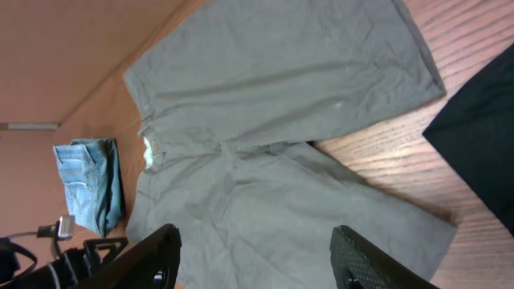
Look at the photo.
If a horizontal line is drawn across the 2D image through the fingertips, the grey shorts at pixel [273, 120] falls above it.
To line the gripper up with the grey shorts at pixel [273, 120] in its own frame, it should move 0.025 m to the right and 0.056 m down.
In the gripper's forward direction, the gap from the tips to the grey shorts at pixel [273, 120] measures 0.285 m.
